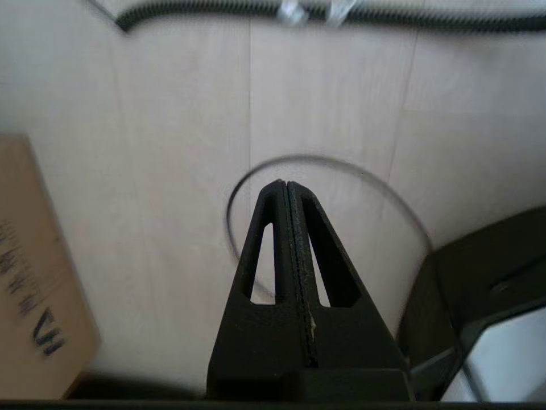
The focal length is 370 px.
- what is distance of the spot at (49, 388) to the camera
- 0.688 meters
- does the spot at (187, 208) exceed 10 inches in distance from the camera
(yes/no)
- yes
